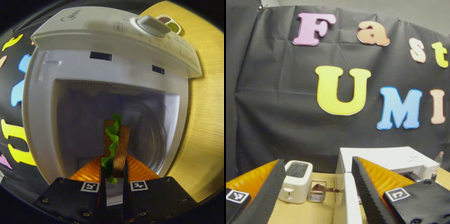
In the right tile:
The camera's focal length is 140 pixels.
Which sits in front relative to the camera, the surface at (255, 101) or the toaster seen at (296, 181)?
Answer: Looks like the toaster seen at (296, 181).
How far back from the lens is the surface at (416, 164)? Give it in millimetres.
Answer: Close to 511 mm.
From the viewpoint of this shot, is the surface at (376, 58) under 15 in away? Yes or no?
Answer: No.
